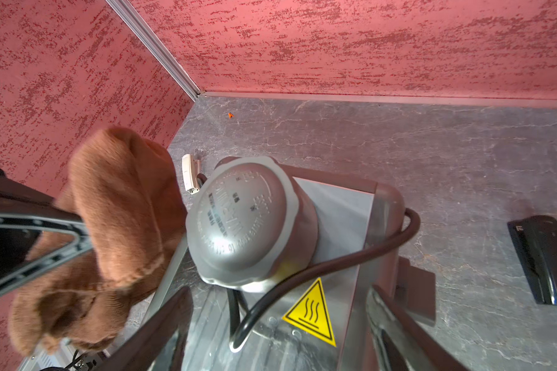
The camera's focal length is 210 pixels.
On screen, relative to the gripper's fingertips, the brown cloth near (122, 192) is higher.
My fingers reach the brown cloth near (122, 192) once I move 9.9 cm to the left, 2.3 cm up and 5.3 cm forward.
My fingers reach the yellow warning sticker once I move 1.8 cm to the right, 3.3 cm down and 1.5 cm forward.
